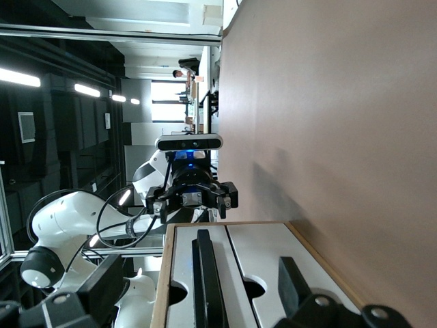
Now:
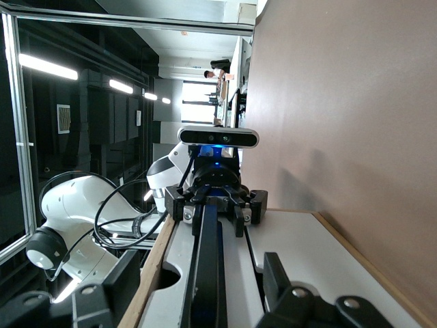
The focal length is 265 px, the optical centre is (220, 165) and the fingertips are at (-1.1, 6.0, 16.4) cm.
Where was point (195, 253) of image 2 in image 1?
[199, 272]
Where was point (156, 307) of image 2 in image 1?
[174, 318]
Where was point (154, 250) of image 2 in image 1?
[162, 271]
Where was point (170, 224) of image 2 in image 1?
[169, 246]
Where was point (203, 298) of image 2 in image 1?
[213, 309]
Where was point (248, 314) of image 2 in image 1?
[243, 317]
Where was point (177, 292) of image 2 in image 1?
[187, 304]
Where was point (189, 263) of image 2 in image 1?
[192, 279]
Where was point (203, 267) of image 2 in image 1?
[209, 284]
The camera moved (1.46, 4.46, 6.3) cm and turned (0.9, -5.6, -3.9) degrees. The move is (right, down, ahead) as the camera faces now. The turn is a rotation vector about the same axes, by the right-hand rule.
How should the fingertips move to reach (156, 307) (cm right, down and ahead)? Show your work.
Match in image 1: (174, 318)
Lens distortion: small
Corrected for the turn = (174, 318) rotated by (-0.9, 5.6, 3.9) degrees = (190, 319)
Parallax in x = 190 - 156 = 34 px
Pixels from centre = 190 - 220 = -30 px
Depth = (focal length · move right - pixels from centre · move ahead) / parallax = (265 · 1.46 - (-30) · 6.3) / 34 = (386.9 - (-189)) / 34 = 575.9 / 34 = 16.9 cm
Right of the camera = (x - centre x) · depth / focal length = (156 - 220) · 16.9 / 265 = -4.1 cm
Down from the camera = (y - centre y) · depth / focal length = (307 - 165) · 16.9 / 265 = 9.1 cm
Offset = (right, down, depth) - fingertips = (-4.1, 9.1, 16.9) - (-1.1, 6.0, 16.4) = (-3.0, 3.1, 0.5) cm
Would closing now pinch that exact spot? no
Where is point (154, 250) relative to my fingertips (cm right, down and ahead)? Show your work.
Match in image 1: (162, 271)
Lens distortion: small
Corrected for the turn = (162, 271) rotated by (-0.9, 5.6, 3.9) degrees = (181, 271)
Parallax in x = 181 - 154 = 27 px
Pixels from centre = 181 - 220 = -39 px
Depth = (focal length · move right - pixels from centre · move ahead) / parallax = (265 · 1.46 - (-39) · 6.3) / 27 = (386.9 - (-245.7)) / 27 = 632.6 / 27 = 23.4 cm
Right of the camera = (x - centre x) · depth / focal length = (154 - 220) · 23.4 / 265 = -5.8 cm
Down from the camera = (y - centre y) · depth / focal length = (250 - 165) · 23.4 / 265 = 7.5 cm
Offset = (right, down, depth) - fingertips = (-5.8, 7.5, 23.4) - (-1.1, 6.0, 16.4) = (-4.7, 1.5, 7.0) cm
Would closing now pinch that exact spot? no
